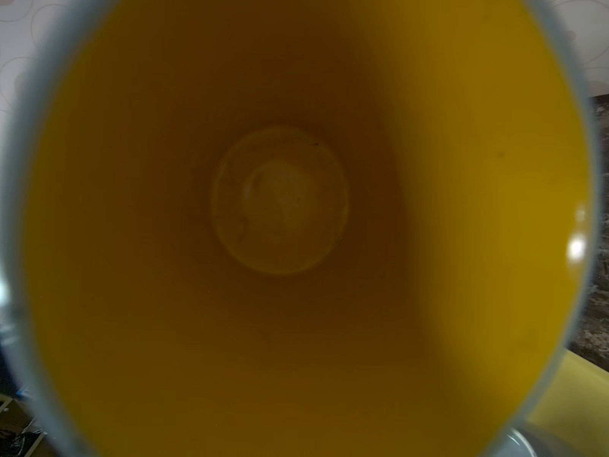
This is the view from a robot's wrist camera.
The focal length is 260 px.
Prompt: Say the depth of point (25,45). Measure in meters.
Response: ~0.493 meters

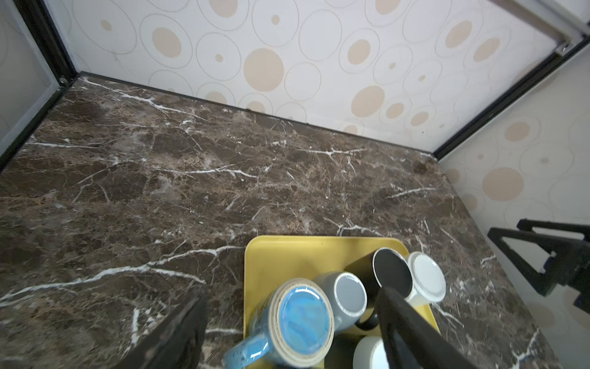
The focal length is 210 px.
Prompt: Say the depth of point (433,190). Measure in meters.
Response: ~0.685 meters

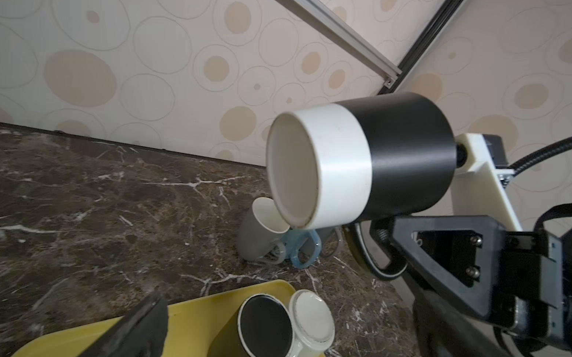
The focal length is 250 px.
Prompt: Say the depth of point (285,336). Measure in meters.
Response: ~0.318 meters

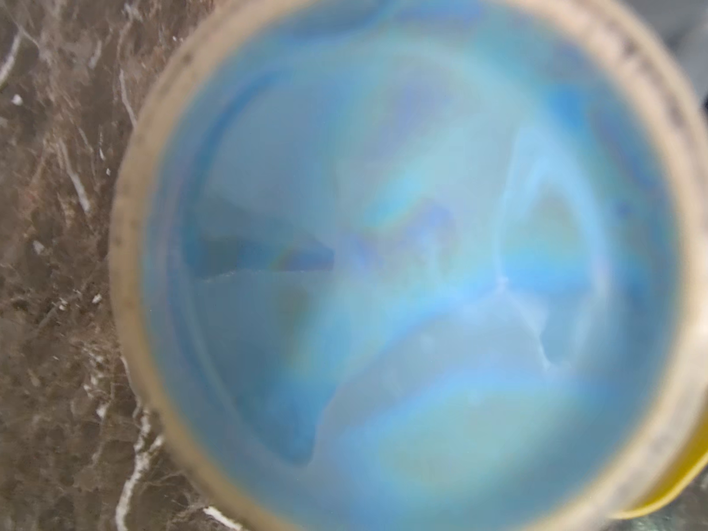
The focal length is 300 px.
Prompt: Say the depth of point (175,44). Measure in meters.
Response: ~0.164 meters

